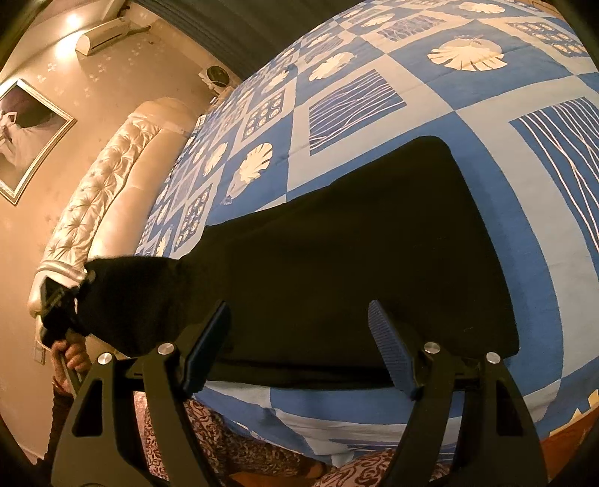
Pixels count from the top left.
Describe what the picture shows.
A gripper's-eye view of a bedroom shows a dark piece of fabric laid on a blue-and-white patterned bedspread, with a tufted headboard and a framed picture on the wall beyond.
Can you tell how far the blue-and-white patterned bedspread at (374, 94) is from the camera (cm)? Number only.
26.9
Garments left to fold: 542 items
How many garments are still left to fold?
There are 542 items left to fold.
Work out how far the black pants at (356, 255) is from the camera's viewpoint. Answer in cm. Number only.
16.7
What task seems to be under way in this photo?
Someone seems to be folding or straightening a piece of fabric using hand-held grippers.
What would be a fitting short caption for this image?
Dark garment laid out on a bed
